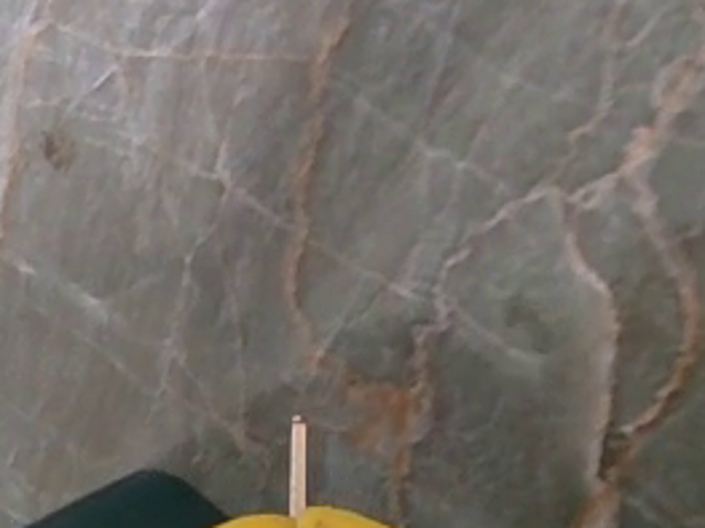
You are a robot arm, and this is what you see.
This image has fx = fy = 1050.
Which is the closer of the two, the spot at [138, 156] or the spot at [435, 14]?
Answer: spot at [435, 14]
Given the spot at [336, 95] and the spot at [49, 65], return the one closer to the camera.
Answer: spot at [336, 95]
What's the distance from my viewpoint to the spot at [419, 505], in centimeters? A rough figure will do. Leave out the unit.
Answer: 13
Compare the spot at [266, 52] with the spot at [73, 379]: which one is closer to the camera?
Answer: spot at [266, 52]
